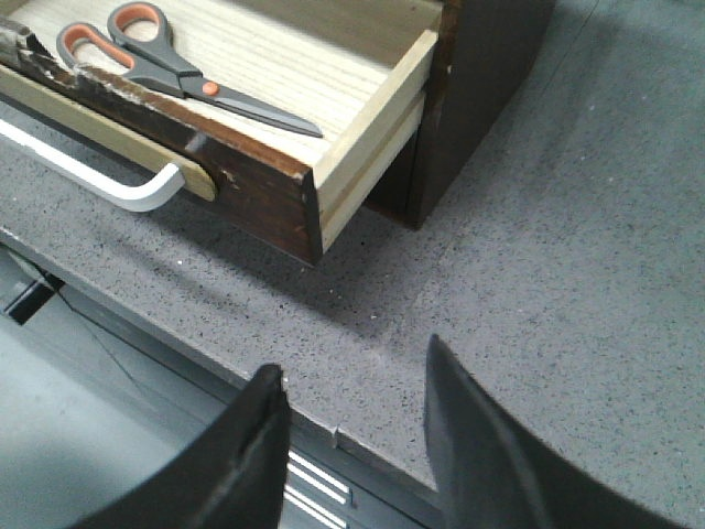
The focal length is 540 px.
In the frame, the white handle near [150, 195] relative to the drawer near [342, 63] is on the left.
In this picture, the scissors near [155, 66] is positioned, with respect to the drawer near [342, 63], to the left.
The vertical direction in the picture that takes the white handle near [150, 195] to the drawer near [342, 63] is up.
